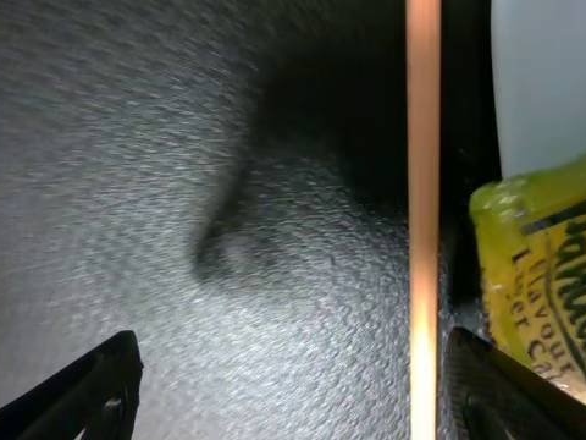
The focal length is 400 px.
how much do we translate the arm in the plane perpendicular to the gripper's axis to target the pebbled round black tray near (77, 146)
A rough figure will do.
6 centimeters to the left and 4 centimeters up.

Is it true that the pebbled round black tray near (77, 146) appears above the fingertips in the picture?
Yes.

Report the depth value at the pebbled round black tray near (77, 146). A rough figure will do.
Roughly 11 centimeters.

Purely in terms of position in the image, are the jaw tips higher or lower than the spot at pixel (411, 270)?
Lower.

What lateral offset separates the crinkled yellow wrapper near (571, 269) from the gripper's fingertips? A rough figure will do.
5 centimeters to the right.

